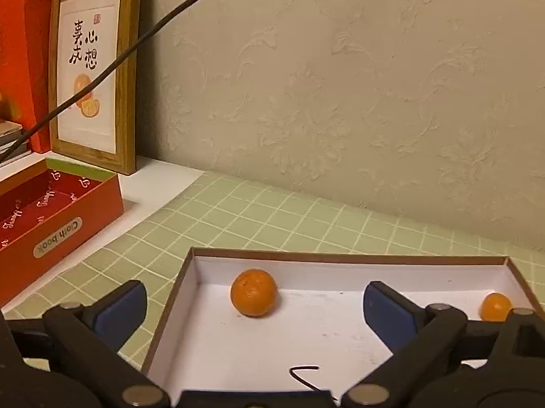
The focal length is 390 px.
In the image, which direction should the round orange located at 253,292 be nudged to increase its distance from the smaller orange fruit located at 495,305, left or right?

left

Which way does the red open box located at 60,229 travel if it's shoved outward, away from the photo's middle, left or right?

left

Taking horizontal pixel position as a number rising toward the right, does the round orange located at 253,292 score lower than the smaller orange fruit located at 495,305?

yes

